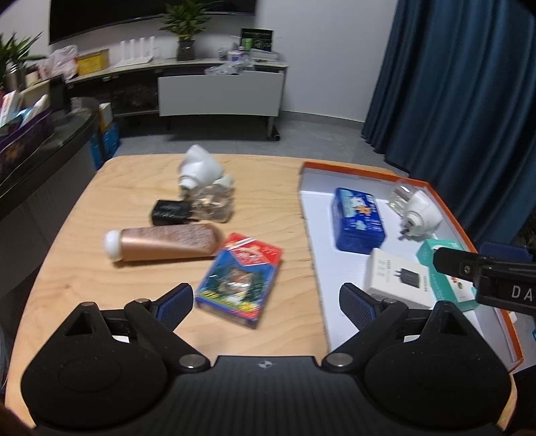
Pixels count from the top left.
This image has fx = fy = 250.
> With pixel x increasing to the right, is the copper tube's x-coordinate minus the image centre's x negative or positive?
Negative
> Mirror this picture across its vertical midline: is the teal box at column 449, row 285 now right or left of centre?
Left
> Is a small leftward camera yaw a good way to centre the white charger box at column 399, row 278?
No
